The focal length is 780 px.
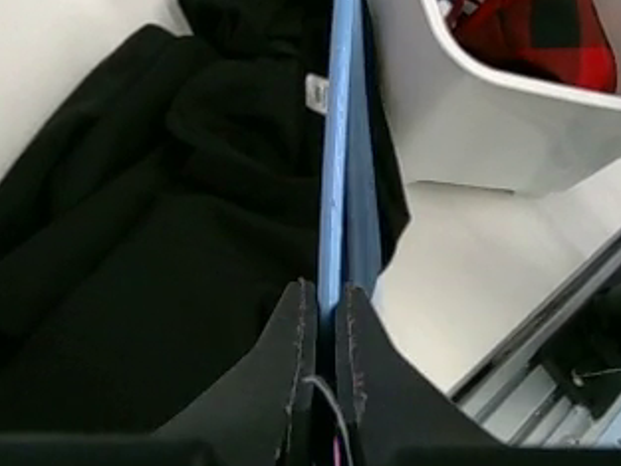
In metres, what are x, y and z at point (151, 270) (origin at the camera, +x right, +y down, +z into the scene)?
(-0.087, 0.020, 0.431)

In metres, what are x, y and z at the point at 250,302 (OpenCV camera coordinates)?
(-0.034, 0.039, 0.447)

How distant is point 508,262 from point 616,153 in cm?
12.5

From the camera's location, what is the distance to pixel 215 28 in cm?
56.8

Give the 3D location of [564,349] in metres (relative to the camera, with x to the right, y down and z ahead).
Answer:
(0.203, 0.093, 0.615)

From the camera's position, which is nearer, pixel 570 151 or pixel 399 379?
pixel 399 379

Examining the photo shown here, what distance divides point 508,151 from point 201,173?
0.811ft

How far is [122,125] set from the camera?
1.554ft

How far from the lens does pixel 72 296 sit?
1.371 ft

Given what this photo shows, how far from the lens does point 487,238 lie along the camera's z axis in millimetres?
650

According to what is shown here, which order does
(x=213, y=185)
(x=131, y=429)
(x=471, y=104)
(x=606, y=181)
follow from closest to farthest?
(x=131, y=429), (x=213, y=185), (x=471, y=104), (x=606, y=181)

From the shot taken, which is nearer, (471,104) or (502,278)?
(471,104)

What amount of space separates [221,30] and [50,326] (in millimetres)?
251

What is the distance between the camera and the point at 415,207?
2.067ft

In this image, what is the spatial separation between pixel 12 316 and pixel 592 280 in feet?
1.591

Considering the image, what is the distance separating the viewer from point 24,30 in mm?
550

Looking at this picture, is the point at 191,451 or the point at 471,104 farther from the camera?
the point at 471,104

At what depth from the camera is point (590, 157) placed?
0.618 m

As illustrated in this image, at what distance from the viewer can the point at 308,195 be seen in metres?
0.481

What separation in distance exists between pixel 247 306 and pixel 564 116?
0.870 ft

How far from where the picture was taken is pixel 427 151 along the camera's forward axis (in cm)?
57.5

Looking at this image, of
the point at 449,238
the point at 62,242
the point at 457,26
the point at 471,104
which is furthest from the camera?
the point at 449,238

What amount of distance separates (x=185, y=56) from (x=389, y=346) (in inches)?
17.23
